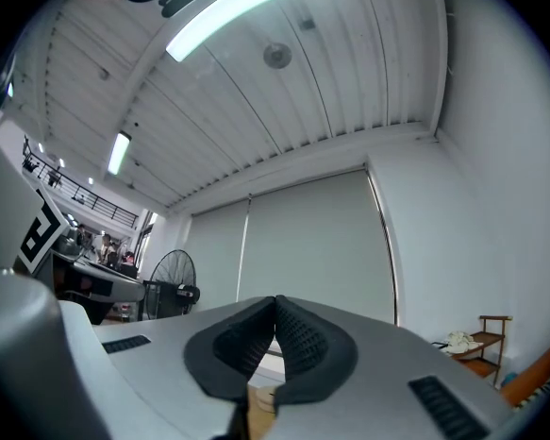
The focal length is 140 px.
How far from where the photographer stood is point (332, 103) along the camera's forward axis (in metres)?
1.42

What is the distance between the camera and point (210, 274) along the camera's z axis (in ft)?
7.68

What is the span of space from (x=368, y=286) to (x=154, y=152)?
386.9 cm

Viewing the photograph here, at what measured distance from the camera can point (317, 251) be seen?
1657mm

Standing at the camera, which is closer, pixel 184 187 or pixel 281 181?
pixel 281 181

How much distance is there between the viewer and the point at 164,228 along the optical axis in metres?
3.65

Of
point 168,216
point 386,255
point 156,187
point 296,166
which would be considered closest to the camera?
point 386,255

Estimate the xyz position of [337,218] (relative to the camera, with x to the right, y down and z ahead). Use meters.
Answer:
(0.781, -0.018, 1.713)

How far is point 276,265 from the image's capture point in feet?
5.99

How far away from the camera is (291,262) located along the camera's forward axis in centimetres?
175.4

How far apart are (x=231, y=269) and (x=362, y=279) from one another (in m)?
1.83

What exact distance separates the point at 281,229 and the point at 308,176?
37.35 inches

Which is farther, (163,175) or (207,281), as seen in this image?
(163,175)

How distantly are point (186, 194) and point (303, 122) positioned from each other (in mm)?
3183

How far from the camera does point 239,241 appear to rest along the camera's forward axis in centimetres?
233.8

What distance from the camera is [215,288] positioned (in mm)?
2161

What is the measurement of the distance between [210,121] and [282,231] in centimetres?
190.0

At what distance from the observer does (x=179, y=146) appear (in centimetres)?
203.7

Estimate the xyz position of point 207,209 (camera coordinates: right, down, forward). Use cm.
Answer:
(-164.3, -26.4, 325.8)

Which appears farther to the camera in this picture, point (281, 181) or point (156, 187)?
point (156, 187)

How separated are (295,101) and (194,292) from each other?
241.4 centimetres

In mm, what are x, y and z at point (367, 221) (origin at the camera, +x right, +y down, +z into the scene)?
(1085, 16, 1513)

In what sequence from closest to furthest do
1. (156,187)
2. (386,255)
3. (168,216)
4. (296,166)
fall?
(386,255) → (296,166) → (156,187) → (168,216)
